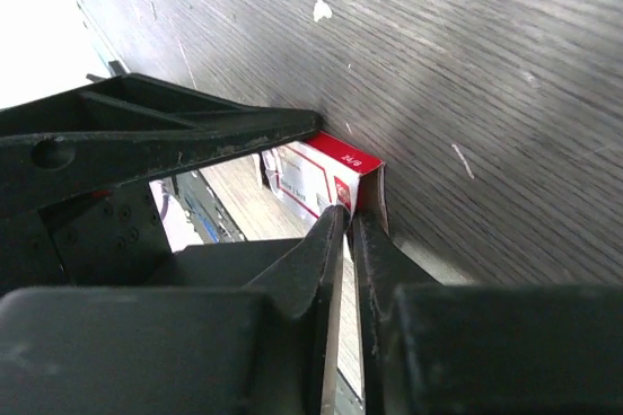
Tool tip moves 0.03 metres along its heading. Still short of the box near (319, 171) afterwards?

No.

